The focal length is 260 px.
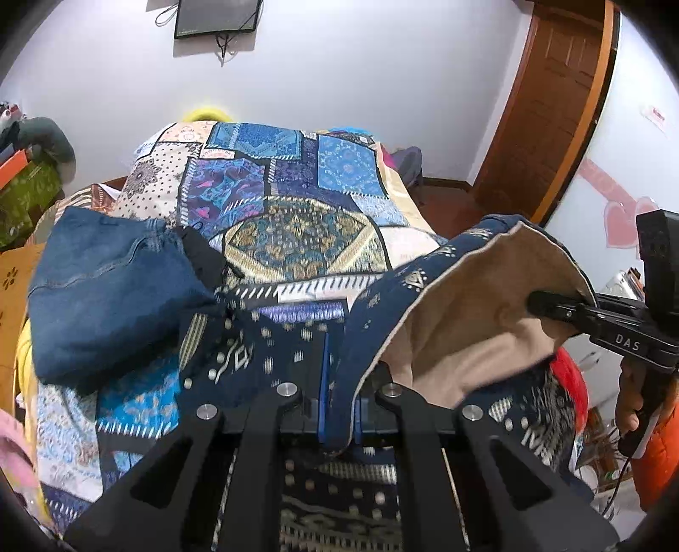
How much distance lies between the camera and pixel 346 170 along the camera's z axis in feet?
2.225

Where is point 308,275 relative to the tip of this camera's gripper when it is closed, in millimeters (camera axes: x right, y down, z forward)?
(-40, -33, 200)

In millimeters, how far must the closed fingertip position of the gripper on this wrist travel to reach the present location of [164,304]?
174

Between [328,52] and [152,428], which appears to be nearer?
[152,428]

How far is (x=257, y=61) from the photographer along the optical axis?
93.1 centimetres

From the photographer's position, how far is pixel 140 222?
0.282 m

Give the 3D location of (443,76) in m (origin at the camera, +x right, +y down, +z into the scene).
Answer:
(0.686, -1.323, 1.277)

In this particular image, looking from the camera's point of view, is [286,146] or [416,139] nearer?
[286,146]

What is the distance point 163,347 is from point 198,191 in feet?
1.082

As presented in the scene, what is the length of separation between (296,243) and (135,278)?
0.716ft

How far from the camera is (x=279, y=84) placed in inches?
42.17

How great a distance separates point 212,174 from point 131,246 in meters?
0.296

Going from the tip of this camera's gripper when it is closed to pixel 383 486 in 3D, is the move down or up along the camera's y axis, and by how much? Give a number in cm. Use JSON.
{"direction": "down", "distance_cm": 13.9}

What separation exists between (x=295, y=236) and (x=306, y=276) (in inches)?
2.71

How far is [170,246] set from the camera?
265mm

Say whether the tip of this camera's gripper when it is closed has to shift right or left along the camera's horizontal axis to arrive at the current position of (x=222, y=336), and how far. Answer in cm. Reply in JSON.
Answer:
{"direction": "left", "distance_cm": 11.6}

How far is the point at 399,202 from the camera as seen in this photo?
2.268 ft

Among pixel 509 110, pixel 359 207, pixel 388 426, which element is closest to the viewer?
pixel 388 426

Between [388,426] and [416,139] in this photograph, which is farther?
[416,139]

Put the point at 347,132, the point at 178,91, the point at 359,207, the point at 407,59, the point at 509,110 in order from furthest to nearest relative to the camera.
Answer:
the point at 509,110, the point at 407,59, the point at 178,91, the point at 347,132, the point at 359,207

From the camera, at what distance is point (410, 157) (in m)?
1.401

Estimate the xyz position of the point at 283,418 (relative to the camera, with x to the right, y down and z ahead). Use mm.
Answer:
(-17, 43, 69)

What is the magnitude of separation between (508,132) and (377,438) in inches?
90.15

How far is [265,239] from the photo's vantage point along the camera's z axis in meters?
0.351

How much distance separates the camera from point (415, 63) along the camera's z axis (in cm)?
117.1

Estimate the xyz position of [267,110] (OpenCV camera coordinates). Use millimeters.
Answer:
(-396, -882, 1165)

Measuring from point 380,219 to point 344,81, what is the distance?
1.248m
